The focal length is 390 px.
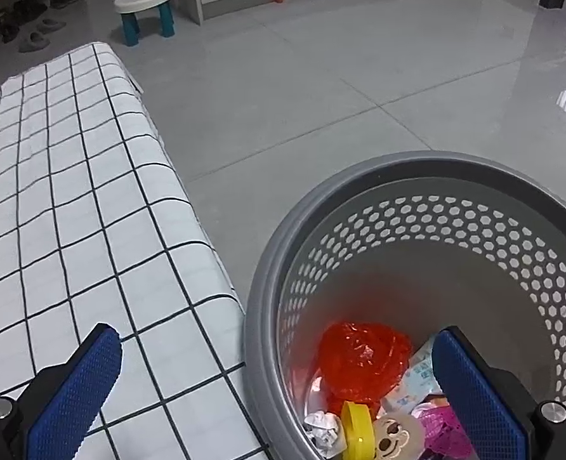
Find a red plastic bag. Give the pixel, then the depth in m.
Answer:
(363,356), 0.348 m

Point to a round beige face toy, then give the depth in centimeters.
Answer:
(398, 442), 32.3 centimeters

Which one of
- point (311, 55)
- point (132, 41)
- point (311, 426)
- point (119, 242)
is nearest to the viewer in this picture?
point (119, 242)

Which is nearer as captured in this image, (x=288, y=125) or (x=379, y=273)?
(x=379, y=273)

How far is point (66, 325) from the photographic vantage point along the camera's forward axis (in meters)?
0.223

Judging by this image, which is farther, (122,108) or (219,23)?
(219,23)

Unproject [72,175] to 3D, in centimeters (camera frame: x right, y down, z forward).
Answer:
(-18.9, -4.8, 30.9)

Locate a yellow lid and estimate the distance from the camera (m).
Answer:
[357, 436], 0.297 m

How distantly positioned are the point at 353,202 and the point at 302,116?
838 mm

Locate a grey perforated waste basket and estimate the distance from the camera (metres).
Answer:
[500, 182], 0.265 metres

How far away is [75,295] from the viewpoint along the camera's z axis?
237mm

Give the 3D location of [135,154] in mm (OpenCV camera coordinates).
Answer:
(-129, -65, 318)

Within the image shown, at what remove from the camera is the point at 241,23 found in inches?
58.30

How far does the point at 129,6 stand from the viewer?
127.5cm

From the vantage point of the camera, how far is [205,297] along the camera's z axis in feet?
0.761

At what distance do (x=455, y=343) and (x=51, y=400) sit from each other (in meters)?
0.103

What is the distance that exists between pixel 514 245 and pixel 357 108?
0.856m

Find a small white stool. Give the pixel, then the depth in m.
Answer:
[144,2], 1.280 m

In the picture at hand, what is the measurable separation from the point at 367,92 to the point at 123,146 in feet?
3.123

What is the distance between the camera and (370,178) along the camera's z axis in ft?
0.864

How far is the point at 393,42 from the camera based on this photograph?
1322mm

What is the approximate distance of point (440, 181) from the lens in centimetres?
28.1
